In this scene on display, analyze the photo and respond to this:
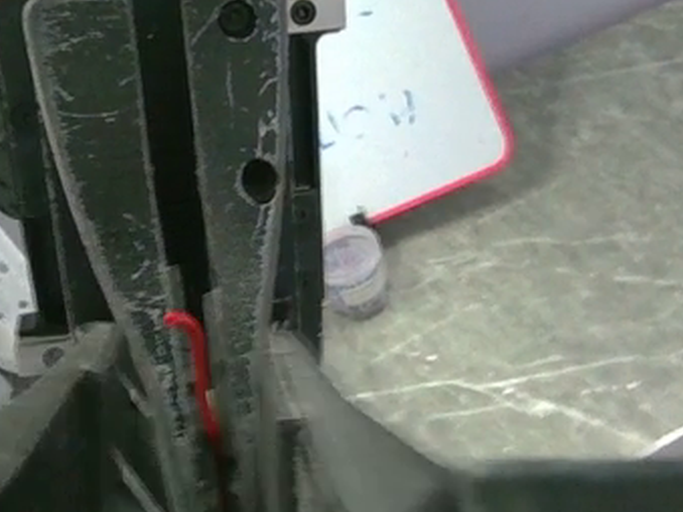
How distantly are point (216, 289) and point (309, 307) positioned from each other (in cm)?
4.7

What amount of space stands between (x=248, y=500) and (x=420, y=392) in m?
0.528

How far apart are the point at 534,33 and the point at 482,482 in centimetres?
97.2

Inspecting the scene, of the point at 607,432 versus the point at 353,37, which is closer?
the point at 607,432

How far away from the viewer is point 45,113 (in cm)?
16.8

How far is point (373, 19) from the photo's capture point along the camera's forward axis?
0.765m

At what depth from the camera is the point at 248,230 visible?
0.172 meters

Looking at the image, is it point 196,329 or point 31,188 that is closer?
point 196,329

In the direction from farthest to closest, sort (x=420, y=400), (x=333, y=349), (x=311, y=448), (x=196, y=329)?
(x=333, y=349), (x=420, y=400), (x=196, y=329), (x=311, y=448)

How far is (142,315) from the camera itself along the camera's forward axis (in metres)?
0.164

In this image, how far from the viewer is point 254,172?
17.7cm

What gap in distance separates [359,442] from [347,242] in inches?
25.40

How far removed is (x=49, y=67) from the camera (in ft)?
0.549

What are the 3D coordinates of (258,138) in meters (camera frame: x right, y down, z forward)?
(-0.017, -0.024, 0.176)

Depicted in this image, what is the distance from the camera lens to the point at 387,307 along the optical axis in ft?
2.441

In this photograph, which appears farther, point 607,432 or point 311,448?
point 607,432

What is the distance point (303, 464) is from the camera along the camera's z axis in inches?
3.39

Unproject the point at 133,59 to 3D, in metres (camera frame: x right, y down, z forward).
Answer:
(-0.042, -0.039, 0.170)

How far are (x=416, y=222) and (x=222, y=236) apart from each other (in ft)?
2.122

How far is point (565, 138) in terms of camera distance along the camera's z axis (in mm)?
839

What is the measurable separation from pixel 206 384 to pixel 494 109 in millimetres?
650

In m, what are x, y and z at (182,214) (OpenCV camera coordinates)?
(-0.033, -0.008, 0.175)

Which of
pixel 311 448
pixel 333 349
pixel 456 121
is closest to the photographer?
pixel 311 448
